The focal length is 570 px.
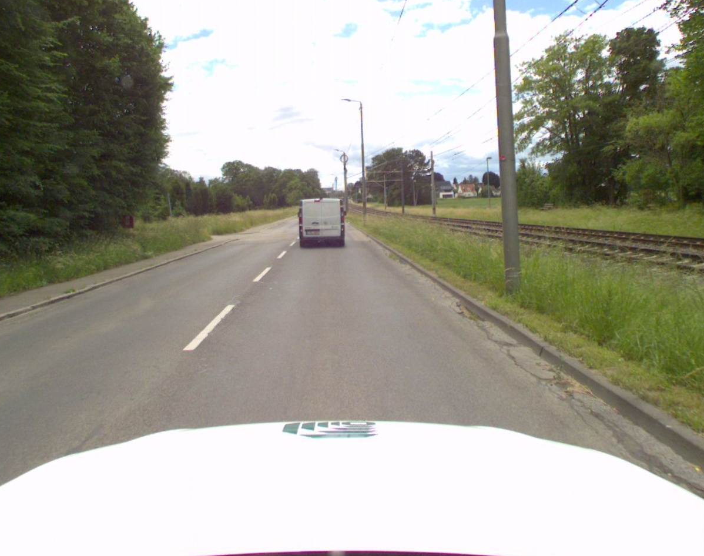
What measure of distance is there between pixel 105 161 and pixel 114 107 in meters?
2.58

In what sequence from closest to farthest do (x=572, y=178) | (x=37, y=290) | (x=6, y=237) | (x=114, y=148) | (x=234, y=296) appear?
(x=234, y=296), (x=37, y=290), (x=6, y=237), (x=114, y=148), (x=572, y=178)

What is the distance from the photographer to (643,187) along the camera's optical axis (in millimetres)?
37590

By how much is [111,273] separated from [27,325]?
26.0ft

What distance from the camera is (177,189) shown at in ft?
187

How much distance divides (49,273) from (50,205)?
22.9 feet

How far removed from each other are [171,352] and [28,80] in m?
12.7

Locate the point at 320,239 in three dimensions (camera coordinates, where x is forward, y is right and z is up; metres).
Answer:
(21.87, -1.25, 1.52)

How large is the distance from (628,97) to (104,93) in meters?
41.1

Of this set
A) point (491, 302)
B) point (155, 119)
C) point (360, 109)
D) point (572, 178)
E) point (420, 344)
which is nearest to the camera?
point (420, 344)

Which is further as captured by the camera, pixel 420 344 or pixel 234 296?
pixel 234 296

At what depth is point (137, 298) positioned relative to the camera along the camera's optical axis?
35.8 ft

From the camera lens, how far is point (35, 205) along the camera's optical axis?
18698mm

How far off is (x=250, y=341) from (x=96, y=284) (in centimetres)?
782

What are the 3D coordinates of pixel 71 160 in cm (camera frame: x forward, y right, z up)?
(1910, -986, 408)

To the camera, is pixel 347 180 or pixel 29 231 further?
pixel 347 180

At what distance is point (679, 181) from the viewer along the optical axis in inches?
1364

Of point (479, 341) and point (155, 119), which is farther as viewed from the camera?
point (155, 119)

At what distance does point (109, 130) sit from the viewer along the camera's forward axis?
72.3 feet

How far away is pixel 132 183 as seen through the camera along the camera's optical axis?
1026 inches

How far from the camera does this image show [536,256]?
8.83 metres

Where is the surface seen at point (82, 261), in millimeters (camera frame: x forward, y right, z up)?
(15959, -7743, 486)

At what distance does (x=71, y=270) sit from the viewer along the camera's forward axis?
1498cm
